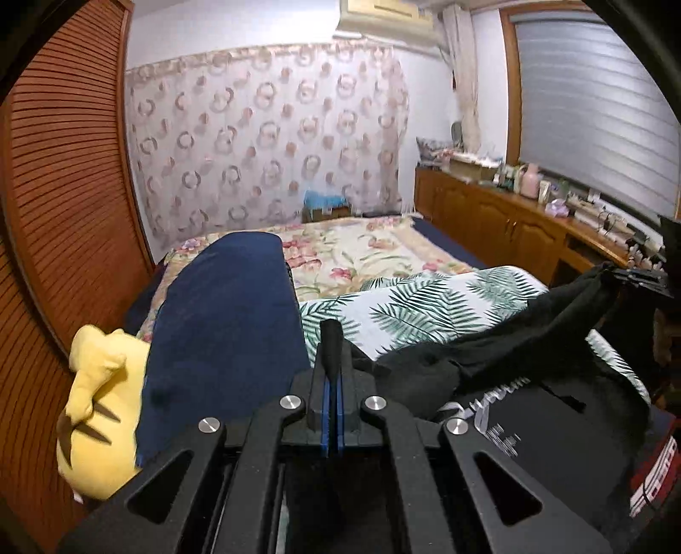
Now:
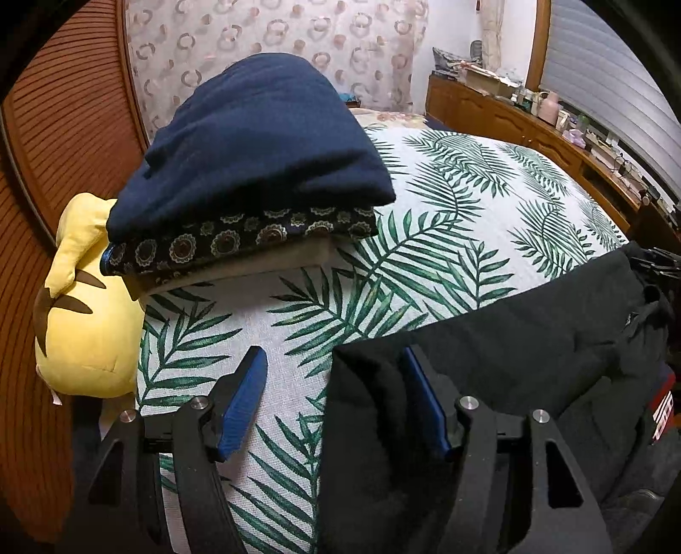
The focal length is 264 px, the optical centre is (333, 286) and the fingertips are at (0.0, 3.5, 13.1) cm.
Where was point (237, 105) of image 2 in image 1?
[213, 349]
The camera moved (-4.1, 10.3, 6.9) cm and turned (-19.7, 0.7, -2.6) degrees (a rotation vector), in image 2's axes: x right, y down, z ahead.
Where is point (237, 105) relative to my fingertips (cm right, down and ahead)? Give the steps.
Same point in image 1: (213, 349)
Lens distortion: too large to triangulate
Depth by eye ≈ 14.2 cm
Right of the camera ≈ -6.7 cm
Down from the camera ≈ -12.5 cm
Offset = (right, down, depth) - fingertips = (-6.7, -12.5, 14.2) - (0.0, 3.5, 13.1) = (-6.7, -16.0, 1.1) cm
Is that point where the fingertips would close? no
